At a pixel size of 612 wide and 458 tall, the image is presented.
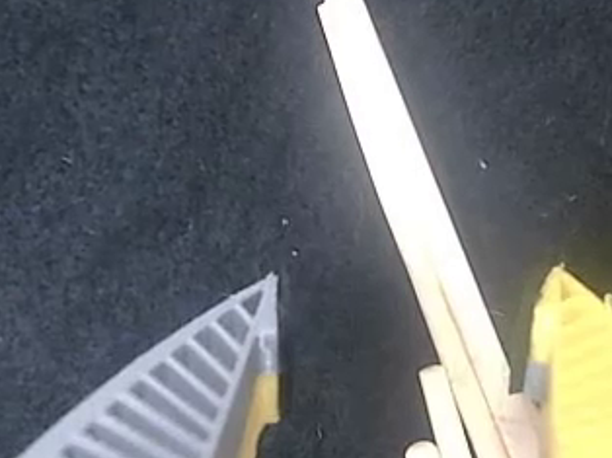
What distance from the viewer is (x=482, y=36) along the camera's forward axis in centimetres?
15.1

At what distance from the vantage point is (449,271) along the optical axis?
0.153 metres

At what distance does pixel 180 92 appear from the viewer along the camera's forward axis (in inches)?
6.07

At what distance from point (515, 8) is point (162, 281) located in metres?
0.078

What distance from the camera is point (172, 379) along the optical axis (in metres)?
0.107

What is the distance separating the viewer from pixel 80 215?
0.157m

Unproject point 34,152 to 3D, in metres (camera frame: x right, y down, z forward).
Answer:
(-0.047, -0.013, 0.156)

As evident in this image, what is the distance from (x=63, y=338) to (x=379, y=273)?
5.6cm

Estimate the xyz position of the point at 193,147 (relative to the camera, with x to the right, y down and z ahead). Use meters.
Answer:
(-0.019, -0.014, 0.155)

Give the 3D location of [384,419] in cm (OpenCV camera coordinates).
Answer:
(1.4, 3.4, 15.9)

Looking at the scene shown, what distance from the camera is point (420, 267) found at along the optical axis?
15.4 cm

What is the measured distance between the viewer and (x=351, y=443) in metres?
0.160

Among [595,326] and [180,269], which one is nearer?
[595,326]

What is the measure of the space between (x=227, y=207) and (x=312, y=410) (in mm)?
39

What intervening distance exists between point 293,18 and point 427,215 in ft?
0.135

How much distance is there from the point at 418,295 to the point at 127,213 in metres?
0.052

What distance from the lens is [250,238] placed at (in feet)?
0.513

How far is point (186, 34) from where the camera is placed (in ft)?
0.502

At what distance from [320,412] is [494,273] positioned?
1.55 inches
